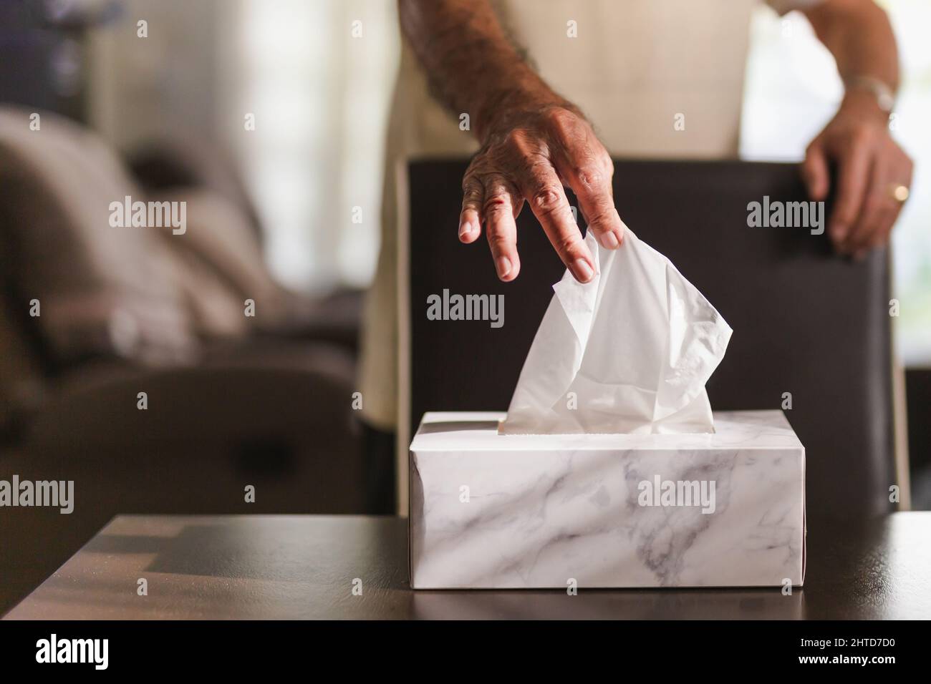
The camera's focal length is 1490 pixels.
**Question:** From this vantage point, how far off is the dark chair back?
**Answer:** Looks like 50.1 inches.

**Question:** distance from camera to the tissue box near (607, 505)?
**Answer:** Depth: 33.7 inches.

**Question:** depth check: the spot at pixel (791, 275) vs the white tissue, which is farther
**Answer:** Probably the spot at pixel (791, 275).

